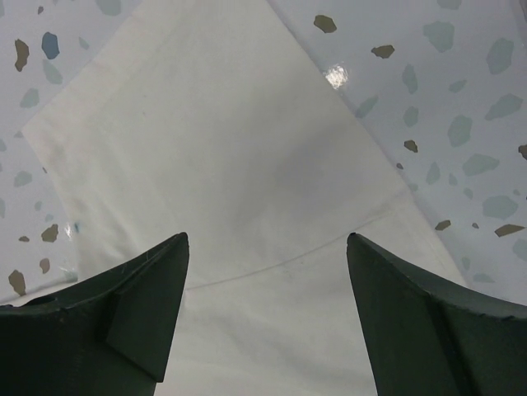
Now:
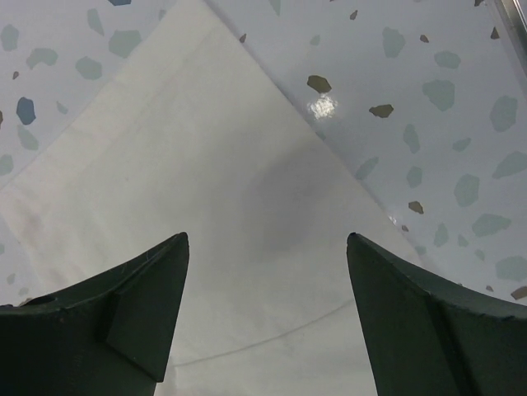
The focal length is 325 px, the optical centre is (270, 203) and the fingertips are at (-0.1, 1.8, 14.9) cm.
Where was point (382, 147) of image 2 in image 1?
[382, 87]
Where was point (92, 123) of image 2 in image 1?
[112, 58]
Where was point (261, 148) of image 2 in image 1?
[268, 86]
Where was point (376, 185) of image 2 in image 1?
[375, 123]
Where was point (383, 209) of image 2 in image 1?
[380, 148]
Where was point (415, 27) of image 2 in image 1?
out of view
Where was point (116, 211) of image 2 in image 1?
[134, 144]
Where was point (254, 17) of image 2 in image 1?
out of view
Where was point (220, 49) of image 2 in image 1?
out of view
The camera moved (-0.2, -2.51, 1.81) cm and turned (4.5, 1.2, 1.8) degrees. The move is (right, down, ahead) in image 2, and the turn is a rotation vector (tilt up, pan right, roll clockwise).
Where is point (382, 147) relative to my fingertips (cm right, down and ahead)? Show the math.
Match in image 1: (382, 87)
Lens distortion: small
With the camera's turn undone = (382, 87) rotated by (-4.5, -1.2, -1.8) degrees = (369, 113)
Shift in y = 113 − 147 = -34 px
Pixels from centre = 113 − 203 = -90 px
Depth = (focal length × move down − pixels from centre × move ahead) / shift = (325 × (-2.51) − (-90) × 1.81) / (-34) = (-815.75 − (-162.9)) / (-34) = -652.85 / (-34) = 19.2 cm
Right of the camera = (x − centre x) × depth / focal length = (382 − 270) × 19.2 / 325 = 6.6 cm
Down from the camera = (y − centre y) × depth / focal length = (147 − 203) × 19.2 / 325 = -3.3 cm
Offset = (right, down, depth) − fingertips = (6.6, -3.3, 19.2) − (-0.1, 1.8, 14.9) = (6.7, -5.1, 4.3) cm
Between the fingers? no
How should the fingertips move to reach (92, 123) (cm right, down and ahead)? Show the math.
Match in image 1: (112, 58)
Lens distortion: small
With the camera's turn undone = (112, 58) rotated by (-4.5, -1.2, -1.8) degrees = (104, 91)
Shift in y = 91 − 123 = -32 px
Pixels from centre = 91 − 203 = -112 px
Depth = (focal length × move down − pixels from centre × move ahead) / shift = (325 × (-2.51) − (-112) × 1.81) / (-32) = (-815.75 − (-202.72)) / (-32) = -613.03 / (-32) = 19.2 cm
Right of the camera = (x − centre x) × depth / focal length = (92 − 270) × 19.2 / 325 = -10.5 cm
Down from the camera = (y − centre y) × depth / focal length = (123 − 203) × 19.2 / 325 = -4.7 cm
Offset = (right, down, depth) − fingertips = (-10.5, -4.7, 19.2) − (-0.1, 1.8, 14.9) = (-10.4, -6.5, 4.3) cm
Between the fingers? no
